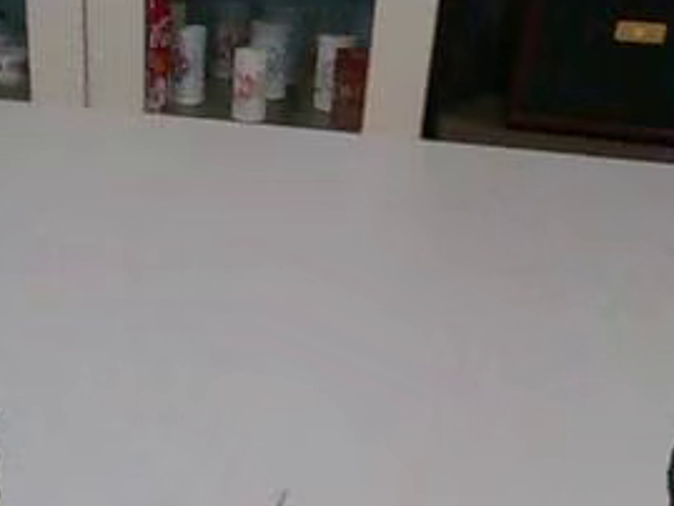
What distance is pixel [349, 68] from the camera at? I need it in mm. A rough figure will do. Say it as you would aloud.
one thousand one hundred thirty-four millimetres

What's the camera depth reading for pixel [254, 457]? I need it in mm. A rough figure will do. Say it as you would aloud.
three hundred twenty-two millimetres

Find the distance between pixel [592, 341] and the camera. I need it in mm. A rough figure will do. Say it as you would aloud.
four hundred twenty-one millimetres

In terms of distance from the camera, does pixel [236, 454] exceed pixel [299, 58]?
no

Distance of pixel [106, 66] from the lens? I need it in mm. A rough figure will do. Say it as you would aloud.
one thousand ninety-two millimetres

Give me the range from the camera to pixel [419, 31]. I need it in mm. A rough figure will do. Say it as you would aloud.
one thousand sixty-three millimetres

